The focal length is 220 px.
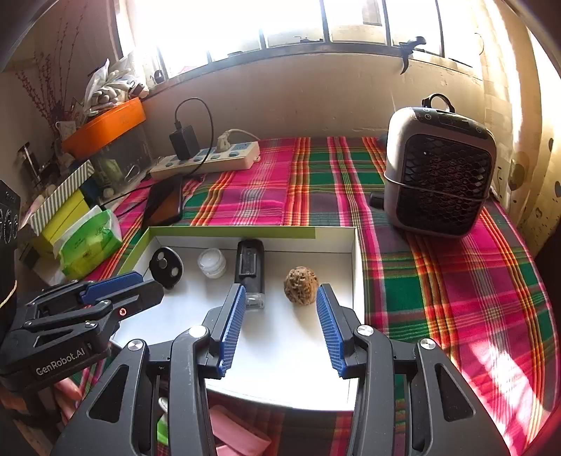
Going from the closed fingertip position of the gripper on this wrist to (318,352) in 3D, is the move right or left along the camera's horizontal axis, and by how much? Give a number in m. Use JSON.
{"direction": "right", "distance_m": 0.029}

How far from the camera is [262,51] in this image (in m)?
0.347

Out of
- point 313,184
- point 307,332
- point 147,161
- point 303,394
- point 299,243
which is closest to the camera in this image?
point 303,394

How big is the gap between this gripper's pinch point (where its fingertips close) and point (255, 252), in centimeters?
7.8

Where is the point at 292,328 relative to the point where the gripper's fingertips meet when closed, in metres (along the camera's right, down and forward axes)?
(0.010, 0.038, 0.034)

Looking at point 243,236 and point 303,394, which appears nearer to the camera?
point 303,394

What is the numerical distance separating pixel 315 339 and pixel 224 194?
0.795 ft

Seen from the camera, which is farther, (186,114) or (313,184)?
(186,114)

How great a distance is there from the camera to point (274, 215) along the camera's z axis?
0.269 meters

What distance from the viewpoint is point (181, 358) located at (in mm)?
61

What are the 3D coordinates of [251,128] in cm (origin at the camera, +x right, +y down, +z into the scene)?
(-6.7, -26.3, 48.2)

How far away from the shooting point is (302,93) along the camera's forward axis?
40.5 centimetres

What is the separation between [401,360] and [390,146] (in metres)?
0.181

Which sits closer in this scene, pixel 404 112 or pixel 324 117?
pixel 404 112

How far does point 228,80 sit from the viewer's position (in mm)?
403

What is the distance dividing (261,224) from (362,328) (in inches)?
7.75

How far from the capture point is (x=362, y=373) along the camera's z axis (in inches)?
2.47

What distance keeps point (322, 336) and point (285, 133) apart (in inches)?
18.12

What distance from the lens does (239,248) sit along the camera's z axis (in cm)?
20.8

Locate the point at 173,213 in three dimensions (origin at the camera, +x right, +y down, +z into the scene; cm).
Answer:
(-16.0, -3.4, 29.8)

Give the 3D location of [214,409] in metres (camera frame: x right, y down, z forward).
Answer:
(-0.042, 0.115, 0.104)

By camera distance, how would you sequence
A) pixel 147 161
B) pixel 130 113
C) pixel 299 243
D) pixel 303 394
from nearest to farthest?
pixel 303 394, pixel 299 243, pixel 130 113, pixel 147 161

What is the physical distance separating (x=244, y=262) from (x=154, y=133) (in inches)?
22.26

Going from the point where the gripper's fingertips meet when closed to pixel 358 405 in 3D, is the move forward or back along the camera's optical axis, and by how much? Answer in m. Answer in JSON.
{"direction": "back", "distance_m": 0.081}

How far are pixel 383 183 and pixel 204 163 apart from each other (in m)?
0.316

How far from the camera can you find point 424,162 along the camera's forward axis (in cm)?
15.1

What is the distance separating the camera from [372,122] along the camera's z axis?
415 millimetres
